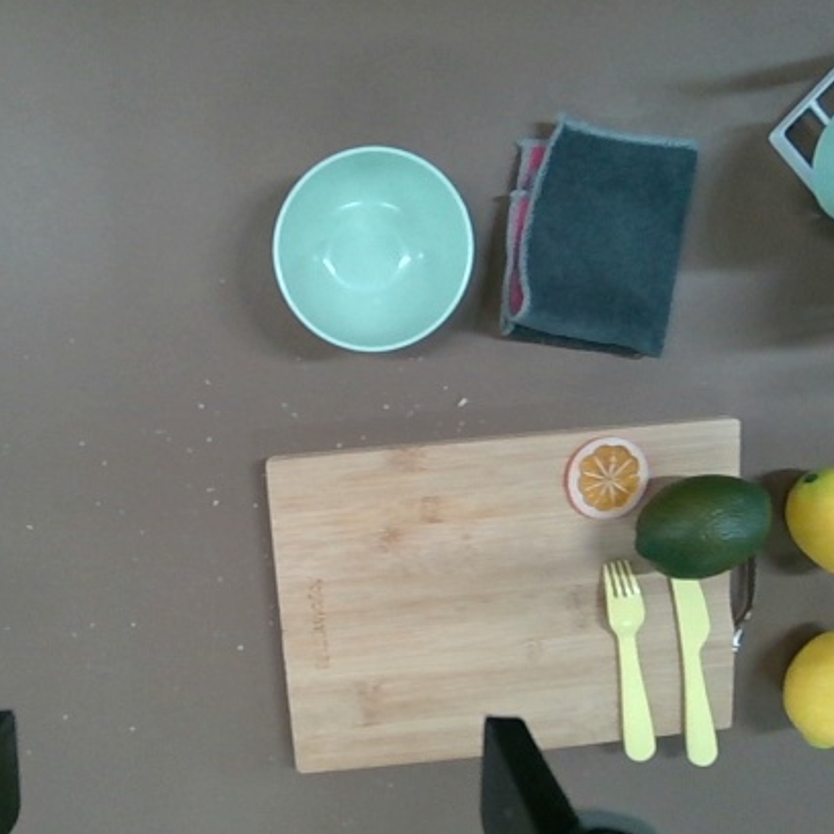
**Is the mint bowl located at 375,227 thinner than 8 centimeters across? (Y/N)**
N

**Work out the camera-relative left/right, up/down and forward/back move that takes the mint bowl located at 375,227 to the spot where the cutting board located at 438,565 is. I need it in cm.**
4.8 centimeters right, then 22.4 centimeters down, then 4.8 centimeters forward

